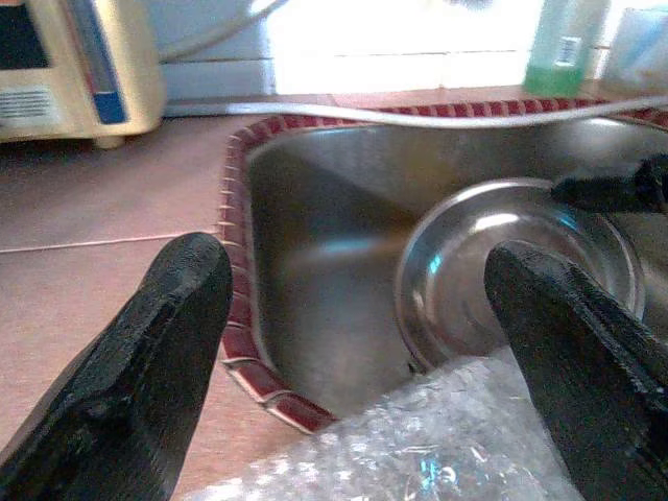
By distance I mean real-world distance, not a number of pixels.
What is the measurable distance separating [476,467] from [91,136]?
0.997 ft

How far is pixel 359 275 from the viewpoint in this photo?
1.456 ft

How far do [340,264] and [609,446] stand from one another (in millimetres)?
388

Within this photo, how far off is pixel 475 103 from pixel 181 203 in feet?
1.046

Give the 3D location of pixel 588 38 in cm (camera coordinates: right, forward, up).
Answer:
(25.3, 42.4, 21.6)

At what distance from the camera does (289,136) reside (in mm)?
390

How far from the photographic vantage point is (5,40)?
24.4cm

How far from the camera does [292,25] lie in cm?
42.2

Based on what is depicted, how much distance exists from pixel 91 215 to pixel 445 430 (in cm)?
23.3

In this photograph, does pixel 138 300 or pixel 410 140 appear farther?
pixel 410 140

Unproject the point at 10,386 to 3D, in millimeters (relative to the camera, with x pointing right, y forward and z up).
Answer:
(-115, 149, -48)

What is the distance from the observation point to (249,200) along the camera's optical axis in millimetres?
287

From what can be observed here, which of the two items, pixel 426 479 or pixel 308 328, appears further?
pixel 308 328

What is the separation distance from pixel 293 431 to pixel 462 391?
0.061 meters

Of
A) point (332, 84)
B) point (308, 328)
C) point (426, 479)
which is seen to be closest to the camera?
point (426, 479)

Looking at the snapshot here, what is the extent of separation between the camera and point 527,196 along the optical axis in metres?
0.329

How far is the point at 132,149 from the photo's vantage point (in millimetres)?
323

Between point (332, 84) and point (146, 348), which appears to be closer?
point (146, 348)

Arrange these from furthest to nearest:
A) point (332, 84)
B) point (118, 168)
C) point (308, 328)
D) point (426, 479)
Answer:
point (332, 84), point (308, 328), point (118, 168), point (426, 479)

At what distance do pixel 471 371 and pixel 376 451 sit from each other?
0.036 m

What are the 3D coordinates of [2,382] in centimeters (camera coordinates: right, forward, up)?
(-11.9, 15.0, -4.7)

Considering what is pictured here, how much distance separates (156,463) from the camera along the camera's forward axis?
0.214ft

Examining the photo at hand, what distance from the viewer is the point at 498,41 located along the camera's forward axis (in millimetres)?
473
